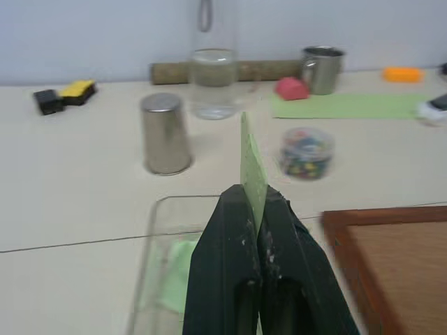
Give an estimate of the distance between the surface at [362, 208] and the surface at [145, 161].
It's about 10.3 inches.
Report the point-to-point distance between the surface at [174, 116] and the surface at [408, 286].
Estimated: 10.2 inches.
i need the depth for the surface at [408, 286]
About 8.2 inches from the camera.
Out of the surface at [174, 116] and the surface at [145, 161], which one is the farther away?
The surface at [145, 161] is more distant.
